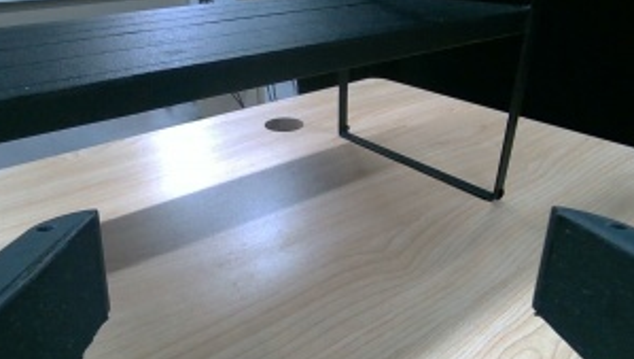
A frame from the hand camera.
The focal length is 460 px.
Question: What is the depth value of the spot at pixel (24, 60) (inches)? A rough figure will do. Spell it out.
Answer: Seven inches

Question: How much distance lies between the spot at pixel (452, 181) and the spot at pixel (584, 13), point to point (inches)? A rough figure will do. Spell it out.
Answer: Twenty-four inches

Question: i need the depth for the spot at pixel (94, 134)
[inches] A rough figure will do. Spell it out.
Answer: Sixty-two inches

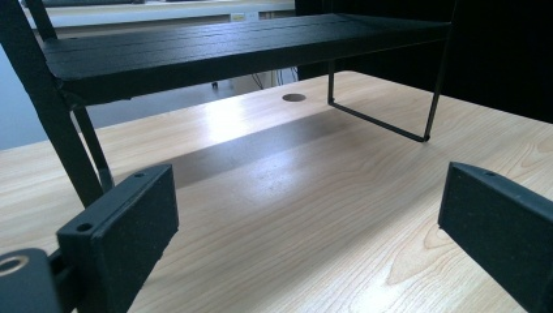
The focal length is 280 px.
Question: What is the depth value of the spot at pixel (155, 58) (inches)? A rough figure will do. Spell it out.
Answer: Seven inches

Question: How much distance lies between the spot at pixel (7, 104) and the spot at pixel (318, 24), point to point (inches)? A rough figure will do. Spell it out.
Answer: Fifty-four inches

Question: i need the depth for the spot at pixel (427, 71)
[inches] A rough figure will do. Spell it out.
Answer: Thirty-six inches

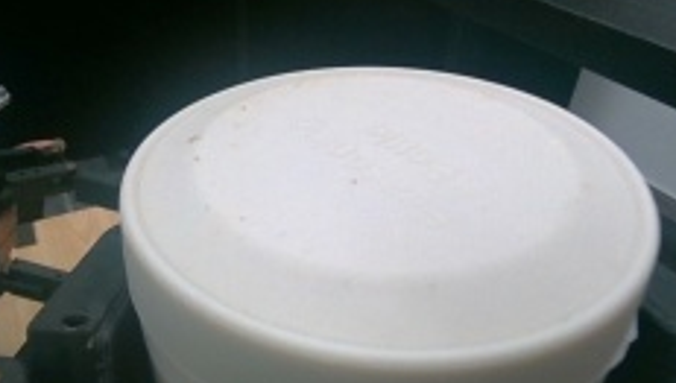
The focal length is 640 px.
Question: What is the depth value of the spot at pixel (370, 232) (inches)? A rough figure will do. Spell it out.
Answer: Two inches

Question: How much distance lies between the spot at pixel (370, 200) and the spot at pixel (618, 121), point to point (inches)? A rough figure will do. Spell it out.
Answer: Seventy-two inches

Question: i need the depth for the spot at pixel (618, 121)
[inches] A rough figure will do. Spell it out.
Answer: Sixty-eight inches

